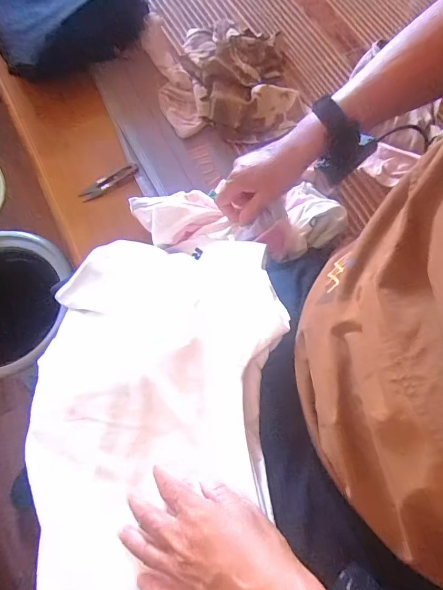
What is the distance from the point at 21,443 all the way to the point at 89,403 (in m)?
0.715

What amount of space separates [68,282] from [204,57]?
0.447m

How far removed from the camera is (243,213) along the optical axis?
1.558ft

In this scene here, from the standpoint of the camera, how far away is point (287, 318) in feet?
1.183

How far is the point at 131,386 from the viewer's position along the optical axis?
37.6 centimetres

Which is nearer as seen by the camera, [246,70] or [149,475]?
[149,475]

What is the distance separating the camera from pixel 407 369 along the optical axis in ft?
0.756

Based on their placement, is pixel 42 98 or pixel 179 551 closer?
pixel 179 551

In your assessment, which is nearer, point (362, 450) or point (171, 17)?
point (362, 450)

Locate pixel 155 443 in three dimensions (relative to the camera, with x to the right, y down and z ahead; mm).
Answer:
(-65, 147, 365)

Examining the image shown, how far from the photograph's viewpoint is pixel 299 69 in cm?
69.7

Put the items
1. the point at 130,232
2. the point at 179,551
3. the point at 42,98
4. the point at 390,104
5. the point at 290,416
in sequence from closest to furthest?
the point at 179,551
the point at 390,104
the point at 290,416
the point at 130,232
the point at 42,98

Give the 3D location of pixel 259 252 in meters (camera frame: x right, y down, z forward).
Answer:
(0.046, -0.051, 0.445)

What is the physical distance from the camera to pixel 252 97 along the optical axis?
604mm

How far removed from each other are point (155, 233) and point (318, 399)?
0.294 m

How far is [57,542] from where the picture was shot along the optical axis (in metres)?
0.350

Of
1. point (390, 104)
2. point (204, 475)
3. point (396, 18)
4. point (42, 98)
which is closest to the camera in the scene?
point (204, 475)

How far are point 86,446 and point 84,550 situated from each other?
9.0 centimetres

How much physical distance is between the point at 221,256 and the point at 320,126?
0.180 metres

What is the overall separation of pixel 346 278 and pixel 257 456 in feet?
0.607

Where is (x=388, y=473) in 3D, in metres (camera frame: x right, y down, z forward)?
(0.110, 0.118, 0.243)

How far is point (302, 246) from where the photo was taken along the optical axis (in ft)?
1.625

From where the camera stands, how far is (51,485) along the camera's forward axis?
36.9 cm
